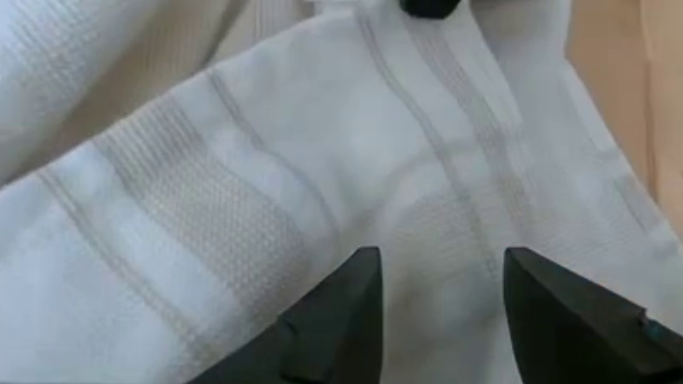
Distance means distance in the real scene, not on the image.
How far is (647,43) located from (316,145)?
14.5cm

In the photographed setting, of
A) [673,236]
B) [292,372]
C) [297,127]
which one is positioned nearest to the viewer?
[292,372]

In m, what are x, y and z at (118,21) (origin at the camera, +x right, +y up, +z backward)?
(-0.050, 0.039, -0.129)

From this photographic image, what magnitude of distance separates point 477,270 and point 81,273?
79 mm

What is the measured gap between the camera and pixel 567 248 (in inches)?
6.28

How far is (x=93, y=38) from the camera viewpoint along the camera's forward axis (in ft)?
0.413

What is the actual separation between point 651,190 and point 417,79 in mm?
100

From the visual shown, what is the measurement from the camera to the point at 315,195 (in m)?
0.118

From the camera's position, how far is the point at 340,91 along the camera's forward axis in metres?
0.128

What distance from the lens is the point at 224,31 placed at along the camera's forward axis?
152 millimetres

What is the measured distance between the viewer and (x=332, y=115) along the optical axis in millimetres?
127

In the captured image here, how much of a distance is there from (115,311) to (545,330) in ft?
0.239

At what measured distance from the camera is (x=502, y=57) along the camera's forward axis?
172 millimetres

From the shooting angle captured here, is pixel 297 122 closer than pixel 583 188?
Yes

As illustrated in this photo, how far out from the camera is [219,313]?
101 millimetres

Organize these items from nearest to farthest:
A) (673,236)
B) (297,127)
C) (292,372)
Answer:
(292,372) → (297,127) → (673,236)

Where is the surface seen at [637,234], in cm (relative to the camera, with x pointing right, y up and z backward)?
(9.2, -1.3, -16.4)

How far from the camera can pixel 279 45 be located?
0.415 ft

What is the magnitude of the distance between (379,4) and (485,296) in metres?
0.073

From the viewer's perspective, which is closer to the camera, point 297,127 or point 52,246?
point 52,246

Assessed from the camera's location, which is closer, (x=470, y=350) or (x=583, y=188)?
(x=470, y=350)

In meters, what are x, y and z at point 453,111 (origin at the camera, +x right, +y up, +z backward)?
(0.026, 0.019, -0.128)

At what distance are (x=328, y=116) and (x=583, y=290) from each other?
2.69 inches
